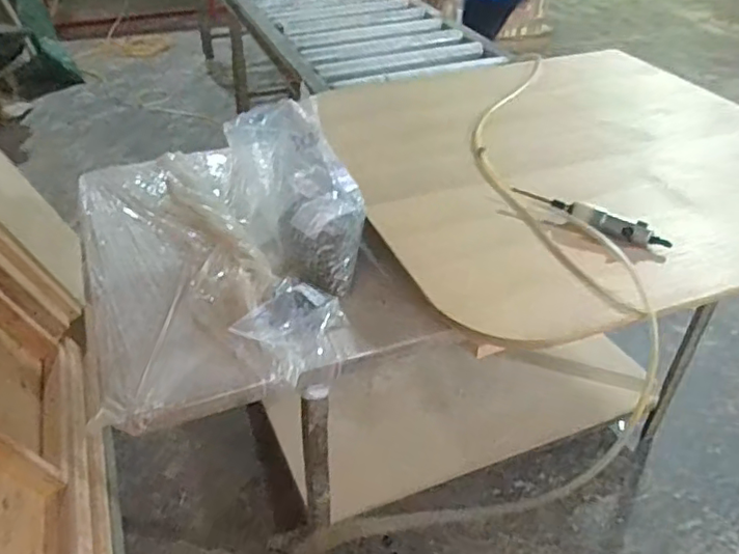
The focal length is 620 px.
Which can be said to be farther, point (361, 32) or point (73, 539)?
point (361, 32)

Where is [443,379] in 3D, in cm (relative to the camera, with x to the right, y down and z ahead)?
(19.2, 26.7, 163.8)

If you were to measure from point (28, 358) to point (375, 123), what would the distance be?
1.049m

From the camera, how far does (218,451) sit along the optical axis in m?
1.612

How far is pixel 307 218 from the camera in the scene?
1083mm

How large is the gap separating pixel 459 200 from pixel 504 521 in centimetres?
85.4

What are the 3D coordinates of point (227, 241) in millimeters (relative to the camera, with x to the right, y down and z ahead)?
(-273, -69, 1177)

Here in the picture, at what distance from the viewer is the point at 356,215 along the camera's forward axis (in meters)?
1.122

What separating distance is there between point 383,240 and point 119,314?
1.580ft

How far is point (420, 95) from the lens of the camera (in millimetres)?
1589

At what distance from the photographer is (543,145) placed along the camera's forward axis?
141.0 centimetres

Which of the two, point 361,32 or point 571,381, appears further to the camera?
point 361,32

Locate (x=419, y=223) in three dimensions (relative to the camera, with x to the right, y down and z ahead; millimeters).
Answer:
(92, -99, 1158)

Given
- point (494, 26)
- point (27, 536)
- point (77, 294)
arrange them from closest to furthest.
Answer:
1. point (27, 536)
2. point (77, 294)
3. point (494, 26)

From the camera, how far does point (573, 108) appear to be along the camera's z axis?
1561 mm

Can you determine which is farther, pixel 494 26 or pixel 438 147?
pixel 494 26

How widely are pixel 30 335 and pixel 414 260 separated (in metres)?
1.086

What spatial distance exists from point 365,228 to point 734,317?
156.5 centimetres

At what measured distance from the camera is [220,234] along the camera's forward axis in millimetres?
1193

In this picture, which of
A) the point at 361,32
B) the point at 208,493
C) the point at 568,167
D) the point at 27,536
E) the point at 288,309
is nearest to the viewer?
the point at 288,309

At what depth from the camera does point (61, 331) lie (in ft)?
5.416

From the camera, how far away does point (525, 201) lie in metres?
1.186

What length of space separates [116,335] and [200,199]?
420 millimetres
